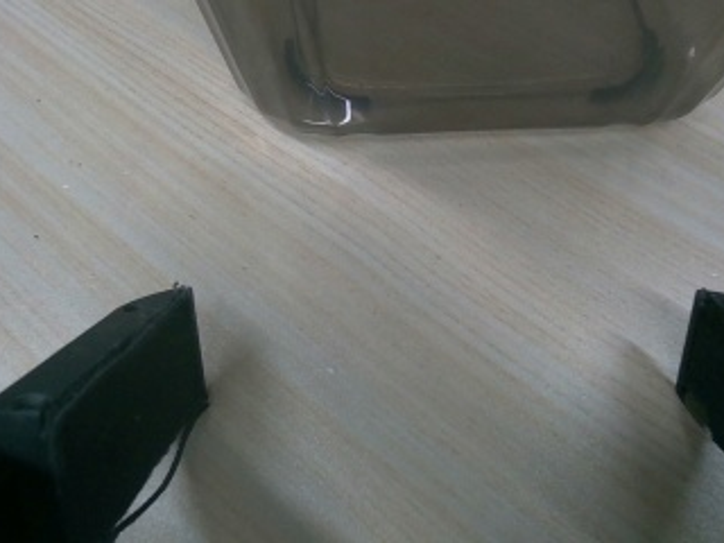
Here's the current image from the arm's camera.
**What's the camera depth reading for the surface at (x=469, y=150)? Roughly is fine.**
Looks like 124 mm.

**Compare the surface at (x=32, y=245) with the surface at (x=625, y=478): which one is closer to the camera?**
The surface at (x=625, y=478) is closer to the camera.

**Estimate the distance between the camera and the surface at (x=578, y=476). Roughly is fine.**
I'd estimate 89 mm.

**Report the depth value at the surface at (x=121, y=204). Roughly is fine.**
It's roughly 123 mm from the lens.

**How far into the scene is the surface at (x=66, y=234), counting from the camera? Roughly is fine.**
Estimated at 120 mm.

